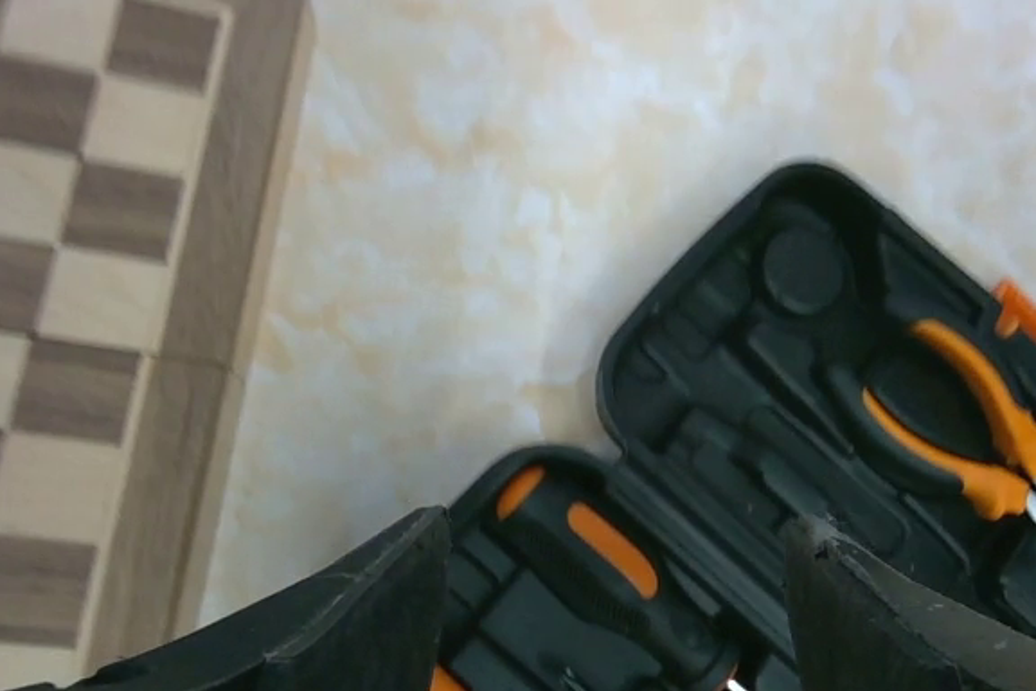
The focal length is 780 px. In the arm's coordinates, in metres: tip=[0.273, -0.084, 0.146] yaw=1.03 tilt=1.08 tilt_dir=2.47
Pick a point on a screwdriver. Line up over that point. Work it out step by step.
Screwdriver: pixel (589, 562)
Where the gripper would land: (525, 555)
Offset right in the picture ≈ 0.021 m
Offset up in the picture ≈ -0.002 m
Picture right, in the arm's axes = (cos(yaw), sin(yaw)) = (cos(1.03), sin(1.03)) = (0.515, 0.857)
Picture up, in the arm's axes = (-sin(yaw), cos(yaw)) = (-0.857, 0.515)
Move = offset right × picture right + offset up × picture up = 0.021 × (0.515, 0.857) + (-0.002) × (-0.857, 0.515) = (0.013, 0.017) m
Goal = tip + move = (0.273, -0.084) + (0.013, 0.017) = (0.286, -0.067) m
Length of the move = √(0.013² + 0.017²) = 0.021 m
Lined up already (within 0.02 m)? 0.021 ≥ 0.02, so no
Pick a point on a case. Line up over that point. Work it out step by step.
Case: pixel (785, 297)
Where the gripper would land: (525, 555)
Offset right in the picture ≈ 0.097 m
Offset up in the picture ≈ 0.098 m
Picture right, in the arm's axes = (cos(yaw), sin(yaw)) = (cos(1.03), sin(1.03)) = (0.515, 0.857)
Picture up, in the arm's axes = (-sin(yaw), cos(yaw)) = (-0.857, 0.515)
Move = offset right × picture right + offset up × picture up = 0.097 × (0.515, 0.857) + 0.098 × (-0.857, 0.515) = (-0.034, 0.134) m
Goal = tip + move = (0.273, -0.084) + (-0.034, 0.134) = (0.239, 0.050) m
Length of the move = √((-0.034)² + 0.134²) = 0.138 m
Lined up already (within 0.02 m)? 0.138 ≥ 0.02, so no
